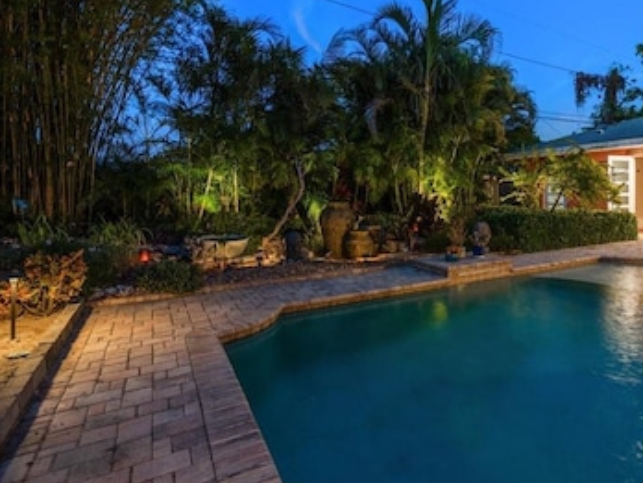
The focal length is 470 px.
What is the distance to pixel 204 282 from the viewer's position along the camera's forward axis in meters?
6.84

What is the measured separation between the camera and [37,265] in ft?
17.8

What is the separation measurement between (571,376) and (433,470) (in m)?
1.80

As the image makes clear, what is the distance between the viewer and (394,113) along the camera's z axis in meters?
8.96

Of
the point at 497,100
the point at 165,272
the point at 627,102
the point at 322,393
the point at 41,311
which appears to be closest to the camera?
the point at 322,393

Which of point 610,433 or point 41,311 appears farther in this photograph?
point 41,311

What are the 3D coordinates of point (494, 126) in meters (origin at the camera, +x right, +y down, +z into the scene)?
(3.75, -2.47, 9.33)

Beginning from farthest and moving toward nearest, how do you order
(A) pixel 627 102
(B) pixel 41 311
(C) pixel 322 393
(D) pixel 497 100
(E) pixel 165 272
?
(A) pixel 627 102, (D) pixel 497 100, (E) pixel 165 272, (B) pixel 41 311, (C) pixel 322 393

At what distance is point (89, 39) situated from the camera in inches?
263

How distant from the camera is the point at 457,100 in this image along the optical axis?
8.63 metres

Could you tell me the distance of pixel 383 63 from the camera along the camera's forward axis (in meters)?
8.85

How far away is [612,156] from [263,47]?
9453 millimetres

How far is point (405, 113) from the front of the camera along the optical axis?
8.91m

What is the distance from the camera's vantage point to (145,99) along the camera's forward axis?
873 cm

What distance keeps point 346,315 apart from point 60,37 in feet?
16.7

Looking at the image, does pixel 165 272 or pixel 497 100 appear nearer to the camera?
pixel 165 272

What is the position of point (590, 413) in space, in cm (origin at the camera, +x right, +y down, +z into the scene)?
(206, 131, 335)

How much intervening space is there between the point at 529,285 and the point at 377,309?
2.51 meters

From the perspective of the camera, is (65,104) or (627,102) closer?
(65,104)

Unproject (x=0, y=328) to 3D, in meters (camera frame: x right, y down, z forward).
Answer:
(-2.82, 0.74, 5.11)

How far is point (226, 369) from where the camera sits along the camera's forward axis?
154 inches

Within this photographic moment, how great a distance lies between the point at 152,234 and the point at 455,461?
22.1 feet

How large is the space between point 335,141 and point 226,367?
558 cm
